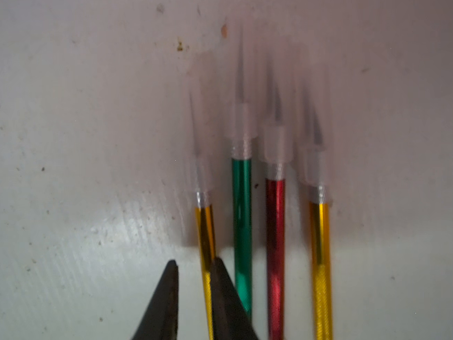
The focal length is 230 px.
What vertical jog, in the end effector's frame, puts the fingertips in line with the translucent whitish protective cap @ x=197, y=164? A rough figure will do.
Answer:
The up/down move of the end effector in its own frame that lines it up with the translucent whitish protective cap @ x=197, y=164 is 3 cm up.
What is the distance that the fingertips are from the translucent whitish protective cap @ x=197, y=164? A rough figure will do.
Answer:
The translucent whitish protective cap @ x=197, y=164 is 4 cm away.
